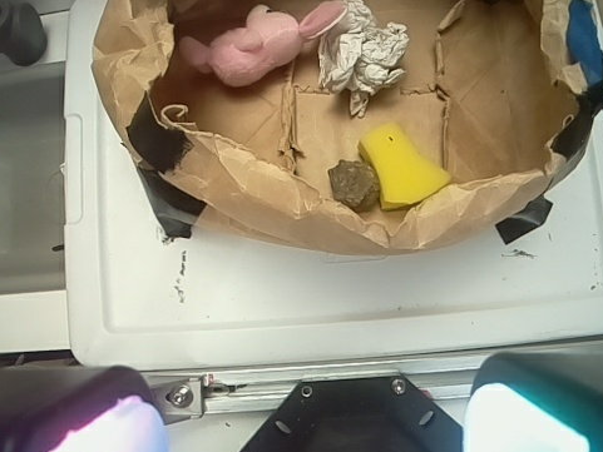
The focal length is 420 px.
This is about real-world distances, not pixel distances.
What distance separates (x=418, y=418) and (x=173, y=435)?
0.168 metres

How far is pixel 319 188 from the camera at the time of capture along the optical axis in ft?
0.933

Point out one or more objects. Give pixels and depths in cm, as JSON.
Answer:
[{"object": "counter", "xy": [332, 303], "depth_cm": 28.1}]

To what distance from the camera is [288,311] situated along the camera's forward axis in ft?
0.923

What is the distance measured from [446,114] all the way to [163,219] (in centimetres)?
20.7

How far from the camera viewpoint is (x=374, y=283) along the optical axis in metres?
0.283

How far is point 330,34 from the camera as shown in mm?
273

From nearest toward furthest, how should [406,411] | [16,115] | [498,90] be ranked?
[406,411] < [498,90] < [16,115]

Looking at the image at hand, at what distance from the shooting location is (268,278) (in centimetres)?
28.5

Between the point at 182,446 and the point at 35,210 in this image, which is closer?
the point at 182,446

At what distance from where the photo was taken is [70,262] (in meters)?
0.289

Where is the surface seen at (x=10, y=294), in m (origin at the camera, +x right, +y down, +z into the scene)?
(-0.220, 0.051, 0.299)

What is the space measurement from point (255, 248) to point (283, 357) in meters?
0.077

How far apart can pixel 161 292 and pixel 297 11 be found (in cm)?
22.7

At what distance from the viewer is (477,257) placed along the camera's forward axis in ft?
0.929

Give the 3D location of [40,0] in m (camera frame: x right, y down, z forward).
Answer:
(-0.214, -0.186, 0.326)

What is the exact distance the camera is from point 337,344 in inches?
10.91

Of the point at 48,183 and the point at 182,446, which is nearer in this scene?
the point at 182,446
